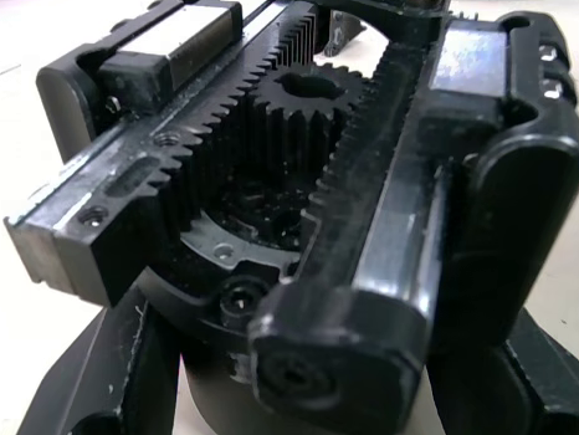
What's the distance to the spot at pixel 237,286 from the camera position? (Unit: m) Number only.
0.060
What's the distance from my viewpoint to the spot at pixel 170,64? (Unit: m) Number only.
0.066
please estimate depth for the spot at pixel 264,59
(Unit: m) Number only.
0.078
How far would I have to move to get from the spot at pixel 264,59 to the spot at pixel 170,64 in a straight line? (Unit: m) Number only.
0.017
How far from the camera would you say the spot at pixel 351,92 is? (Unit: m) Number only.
0.072
